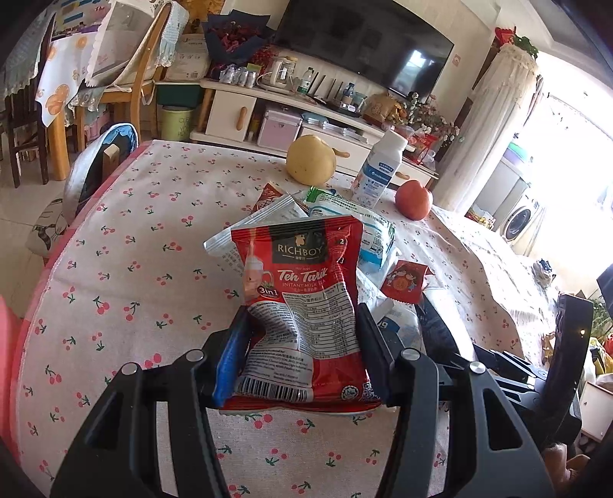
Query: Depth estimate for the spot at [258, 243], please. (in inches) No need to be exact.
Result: 5 in, roughly.
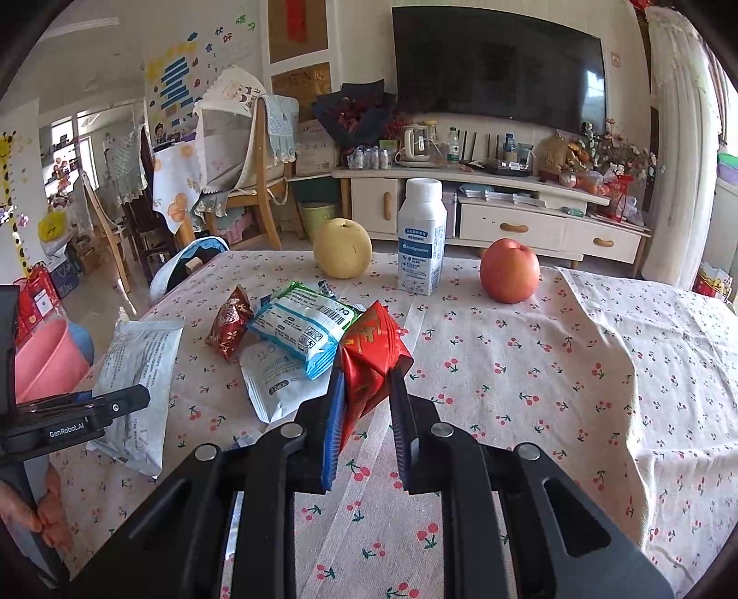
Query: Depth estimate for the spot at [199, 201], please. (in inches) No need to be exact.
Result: 49 in, roughly.
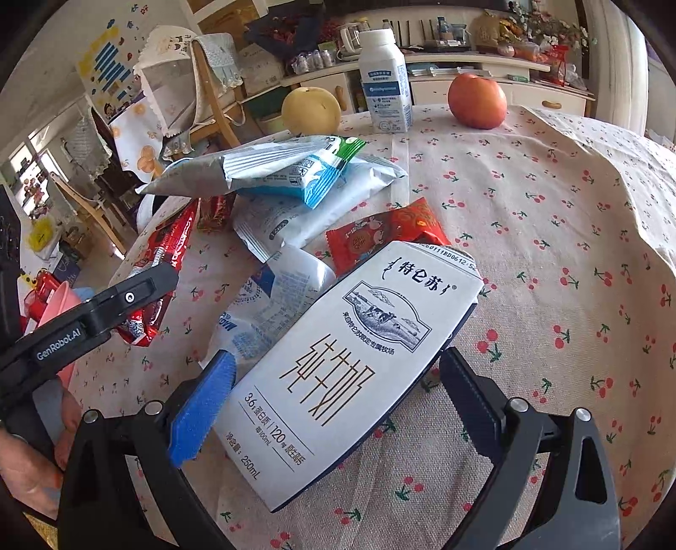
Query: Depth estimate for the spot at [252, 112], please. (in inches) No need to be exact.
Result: 50 in, roughly.
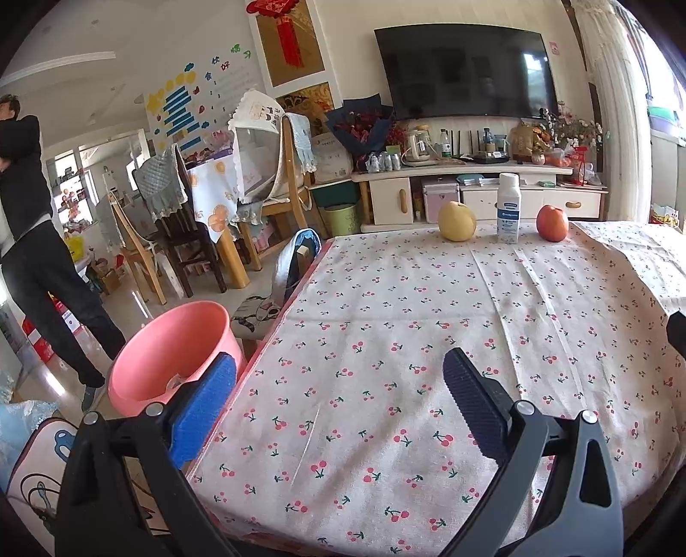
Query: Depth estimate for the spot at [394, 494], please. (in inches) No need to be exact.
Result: 6 in, roughly.
